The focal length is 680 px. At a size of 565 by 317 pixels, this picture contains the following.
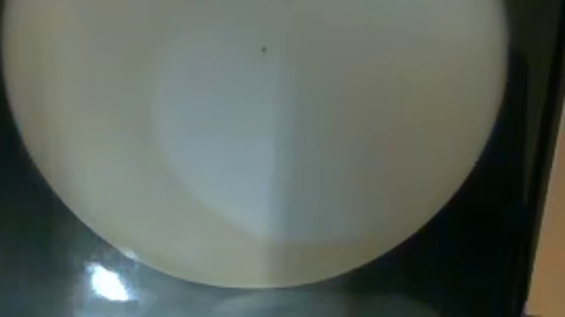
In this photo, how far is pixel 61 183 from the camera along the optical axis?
8.2 cm

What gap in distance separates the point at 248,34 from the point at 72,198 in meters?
0.029

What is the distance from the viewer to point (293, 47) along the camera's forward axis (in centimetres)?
7.6

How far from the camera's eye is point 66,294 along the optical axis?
0.292ft

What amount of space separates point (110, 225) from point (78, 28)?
0.025m

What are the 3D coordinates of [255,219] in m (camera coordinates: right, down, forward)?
(-0.003, 0.007, 0.085)

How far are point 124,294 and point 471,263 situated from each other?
0.147 ft

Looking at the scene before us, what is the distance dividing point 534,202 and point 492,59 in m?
0.020

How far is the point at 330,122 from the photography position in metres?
0.080

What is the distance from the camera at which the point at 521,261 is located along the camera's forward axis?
0.295 feet

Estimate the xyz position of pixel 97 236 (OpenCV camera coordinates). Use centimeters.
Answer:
(-2.3, 1.0, 8.5)

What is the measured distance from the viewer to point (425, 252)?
8.9 cm

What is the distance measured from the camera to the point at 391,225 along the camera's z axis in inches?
3.41

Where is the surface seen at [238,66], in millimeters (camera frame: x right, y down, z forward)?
(-5, -11, 77)

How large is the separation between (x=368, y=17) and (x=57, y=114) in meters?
0.037

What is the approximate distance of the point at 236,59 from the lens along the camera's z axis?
7.7 cm

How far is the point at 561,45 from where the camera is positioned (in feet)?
0.256

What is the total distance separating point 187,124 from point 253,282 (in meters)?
0.023
